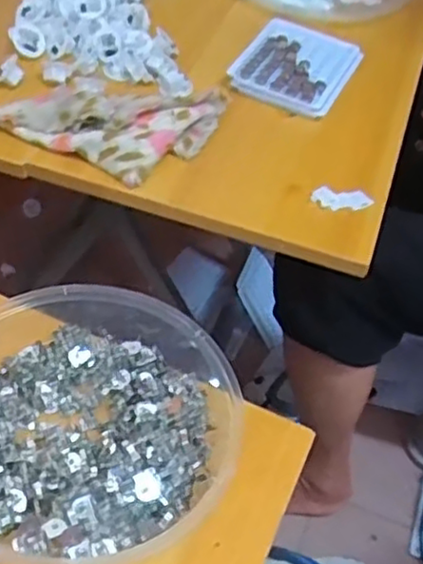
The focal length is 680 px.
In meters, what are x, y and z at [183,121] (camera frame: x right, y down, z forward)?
(-0.024, -0.139, 0.605)

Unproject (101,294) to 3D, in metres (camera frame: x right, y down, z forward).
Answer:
(-0.070, 0.008, 0.430)

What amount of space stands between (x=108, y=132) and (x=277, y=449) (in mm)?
315

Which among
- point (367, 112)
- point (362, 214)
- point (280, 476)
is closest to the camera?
point (280, 476)

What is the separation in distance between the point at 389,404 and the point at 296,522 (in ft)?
0.810

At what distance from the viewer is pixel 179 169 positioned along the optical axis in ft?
1.910

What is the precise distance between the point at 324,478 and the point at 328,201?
411 millimetres

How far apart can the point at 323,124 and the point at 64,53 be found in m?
0.262

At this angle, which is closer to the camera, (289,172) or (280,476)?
(280,476)

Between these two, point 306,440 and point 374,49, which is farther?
point 374,49

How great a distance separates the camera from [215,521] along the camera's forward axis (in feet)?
1.256

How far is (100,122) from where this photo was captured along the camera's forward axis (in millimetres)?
580

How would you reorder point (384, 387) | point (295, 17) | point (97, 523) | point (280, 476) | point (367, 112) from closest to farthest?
1. point (97, 523)
2. point (280, 476)
3. point (367, 112)
4. point (295, 17)
5. point (384, 387)

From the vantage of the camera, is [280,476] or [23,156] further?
[23,156]

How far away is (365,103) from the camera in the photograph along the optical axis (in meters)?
0.671

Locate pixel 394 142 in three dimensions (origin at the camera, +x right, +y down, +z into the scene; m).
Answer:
(0.166, -0.126, 0.636)

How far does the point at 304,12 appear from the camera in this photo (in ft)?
2.538

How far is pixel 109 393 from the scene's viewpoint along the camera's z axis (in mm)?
433

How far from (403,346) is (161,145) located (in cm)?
57.6

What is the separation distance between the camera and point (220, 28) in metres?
0.770

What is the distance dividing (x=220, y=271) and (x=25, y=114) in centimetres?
63.7

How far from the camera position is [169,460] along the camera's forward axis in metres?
0.382

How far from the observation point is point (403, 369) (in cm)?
100.6
